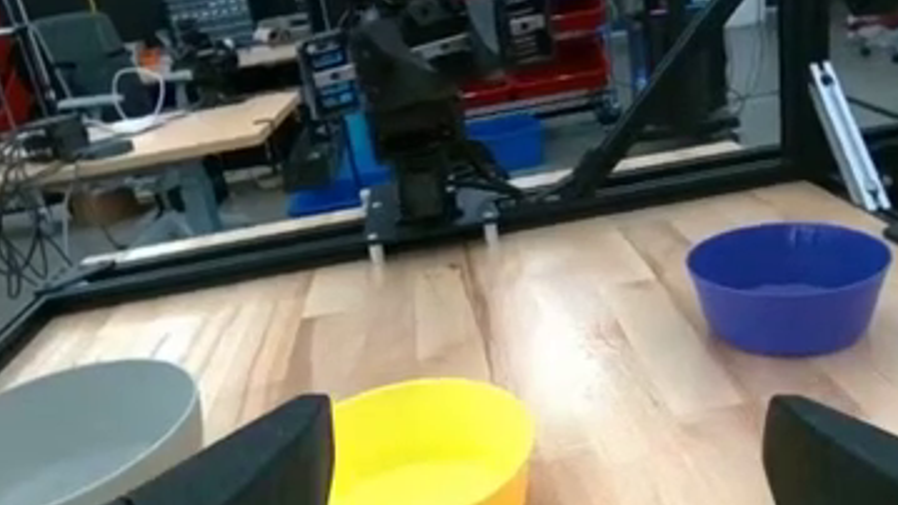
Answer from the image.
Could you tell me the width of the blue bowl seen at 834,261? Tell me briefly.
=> Maybe 0.10 m.
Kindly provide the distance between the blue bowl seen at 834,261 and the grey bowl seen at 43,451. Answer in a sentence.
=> My estimate is 0.49 m.
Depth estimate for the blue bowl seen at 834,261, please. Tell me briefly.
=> 0.51 m or so.
